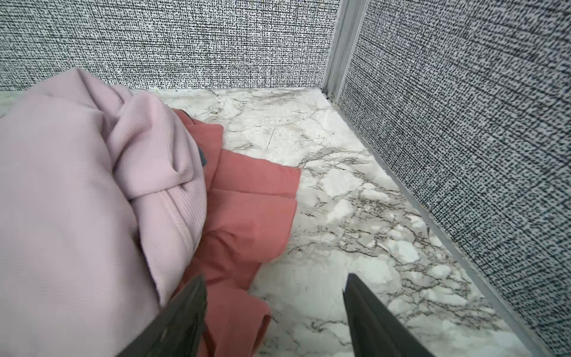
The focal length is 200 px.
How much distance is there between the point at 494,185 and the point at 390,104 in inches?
7.05

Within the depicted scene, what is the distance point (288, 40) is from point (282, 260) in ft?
1.32

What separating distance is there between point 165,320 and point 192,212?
6.9 centimetres

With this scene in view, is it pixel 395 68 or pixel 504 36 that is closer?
pixel 504 36

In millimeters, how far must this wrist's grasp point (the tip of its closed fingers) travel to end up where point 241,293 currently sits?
51

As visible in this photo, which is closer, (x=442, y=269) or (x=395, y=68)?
(x=442, y=269)

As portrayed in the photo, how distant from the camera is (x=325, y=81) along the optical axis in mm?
480

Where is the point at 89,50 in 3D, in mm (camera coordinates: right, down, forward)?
(-327, -198, 347)

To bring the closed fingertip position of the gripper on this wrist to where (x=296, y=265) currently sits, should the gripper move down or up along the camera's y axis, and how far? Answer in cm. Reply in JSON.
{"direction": "down", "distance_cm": 2.9}

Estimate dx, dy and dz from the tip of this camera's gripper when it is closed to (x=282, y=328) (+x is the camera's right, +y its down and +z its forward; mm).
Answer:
(5, 59, 55)

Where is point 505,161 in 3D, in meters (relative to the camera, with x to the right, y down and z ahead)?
(0.243, -0.010, 0.213)

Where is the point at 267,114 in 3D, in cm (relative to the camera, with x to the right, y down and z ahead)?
(-1.8, -9.3, 34.8)

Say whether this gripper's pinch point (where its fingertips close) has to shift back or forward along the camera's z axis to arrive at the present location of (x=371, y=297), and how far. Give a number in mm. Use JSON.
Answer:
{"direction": "back", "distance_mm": 19}

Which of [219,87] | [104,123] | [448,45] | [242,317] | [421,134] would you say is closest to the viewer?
[242,317]

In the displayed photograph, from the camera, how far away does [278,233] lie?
0.525ft

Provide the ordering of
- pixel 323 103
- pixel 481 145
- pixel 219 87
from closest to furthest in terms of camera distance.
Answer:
pixel 481 145
pixel 323 103
pixel 219 87

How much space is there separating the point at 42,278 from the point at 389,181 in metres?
0.32

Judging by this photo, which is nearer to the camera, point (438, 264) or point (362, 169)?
point (438, 264)

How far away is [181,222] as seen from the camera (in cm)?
12.1

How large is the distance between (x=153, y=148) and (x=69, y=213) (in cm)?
5.3

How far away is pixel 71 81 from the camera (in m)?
0.18

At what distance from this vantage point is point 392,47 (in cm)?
33.1

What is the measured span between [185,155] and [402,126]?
0.33 meters

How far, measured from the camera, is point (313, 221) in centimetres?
21.4

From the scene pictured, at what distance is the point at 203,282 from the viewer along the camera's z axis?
9.1 cm

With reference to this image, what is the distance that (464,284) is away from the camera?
18.5 cm

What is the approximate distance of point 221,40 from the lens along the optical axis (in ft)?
1.26
